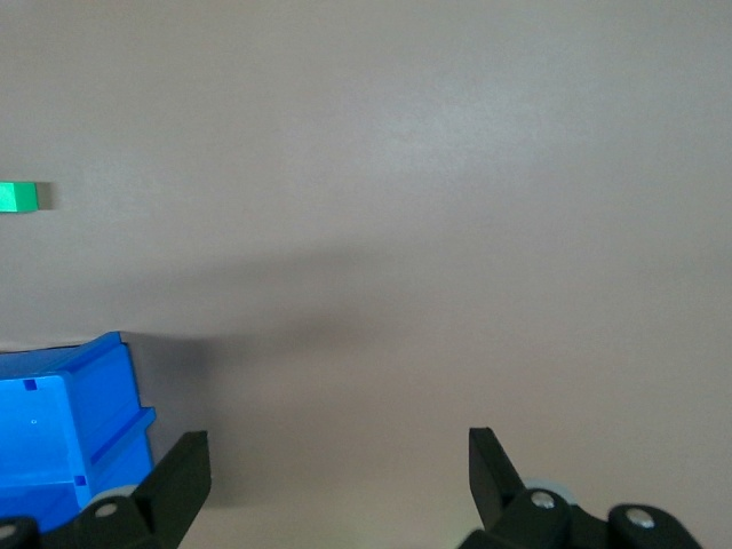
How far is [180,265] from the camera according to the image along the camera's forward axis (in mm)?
585

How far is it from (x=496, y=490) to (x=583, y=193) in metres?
0.514

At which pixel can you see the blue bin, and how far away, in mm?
(69, 439), 477 mm

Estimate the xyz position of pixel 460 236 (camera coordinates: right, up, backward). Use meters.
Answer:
(0.116, 0.051, -0.562)

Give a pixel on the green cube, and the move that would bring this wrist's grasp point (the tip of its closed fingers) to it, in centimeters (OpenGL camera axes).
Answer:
(17,198), offset (-42.4, 15.6, -37.8)

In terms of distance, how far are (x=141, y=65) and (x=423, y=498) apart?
27.17 inches

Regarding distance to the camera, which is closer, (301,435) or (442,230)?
(442,230)

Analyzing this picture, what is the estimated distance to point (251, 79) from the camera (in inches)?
20.97

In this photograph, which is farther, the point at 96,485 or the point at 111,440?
the point at 111,440

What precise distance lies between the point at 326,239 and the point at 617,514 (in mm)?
495

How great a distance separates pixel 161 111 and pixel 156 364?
1.108ft

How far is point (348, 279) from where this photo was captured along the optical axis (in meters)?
0.580

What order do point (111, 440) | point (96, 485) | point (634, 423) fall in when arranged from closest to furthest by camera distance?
point (96, 485) → point (111, 440) → point (634, 423)

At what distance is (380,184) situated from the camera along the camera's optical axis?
553 millimetres

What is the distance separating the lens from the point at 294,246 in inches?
22.58

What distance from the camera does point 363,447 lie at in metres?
0.630

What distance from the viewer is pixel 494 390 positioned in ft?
1.980

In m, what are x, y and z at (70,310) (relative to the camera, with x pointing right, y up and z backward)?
(-0.411, -0.047, -0.604)

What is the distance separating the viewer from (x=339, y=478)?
2.107 ft
